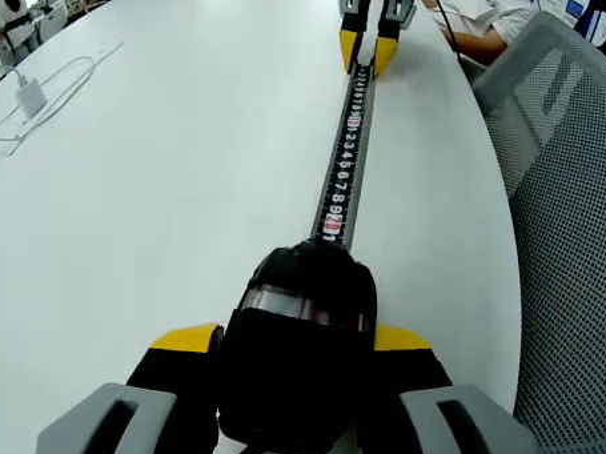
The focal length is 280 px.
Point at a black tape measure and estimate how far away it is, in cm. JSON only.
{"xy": [341, 188], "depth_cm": 20.4}
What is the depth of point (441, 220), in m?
0.191
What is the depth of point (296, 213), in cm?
19.4
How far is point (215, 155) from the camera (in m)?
0.225
